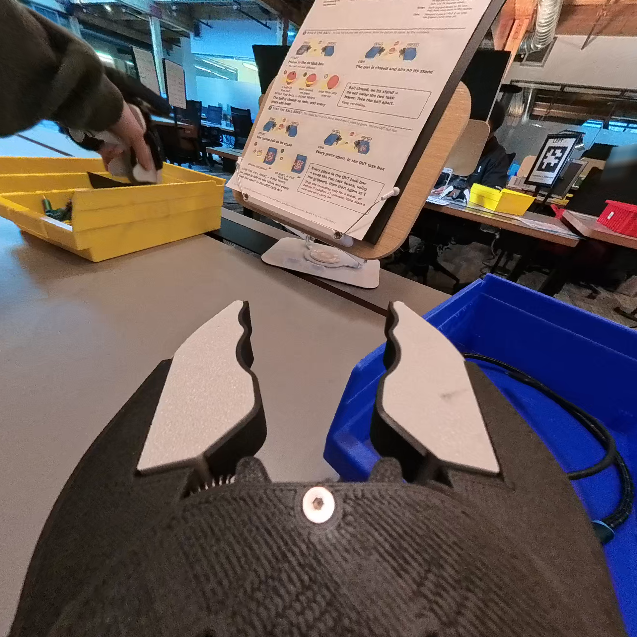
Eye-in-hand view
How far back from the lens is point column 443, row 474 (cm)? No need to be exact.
6 centimetres

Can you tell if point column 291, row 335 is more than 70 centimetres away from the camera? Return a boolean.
false

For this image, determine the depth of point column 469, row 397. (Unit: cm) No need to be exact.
8 centimetres

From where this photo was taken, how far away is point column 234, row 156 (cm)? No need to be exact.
195 centimetres

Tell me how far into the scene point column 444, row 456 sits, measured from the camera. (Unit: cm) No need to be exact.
6 centimetres

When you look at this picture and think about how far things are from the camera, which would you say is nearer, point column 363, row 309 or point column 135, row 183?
point column 363, row 309

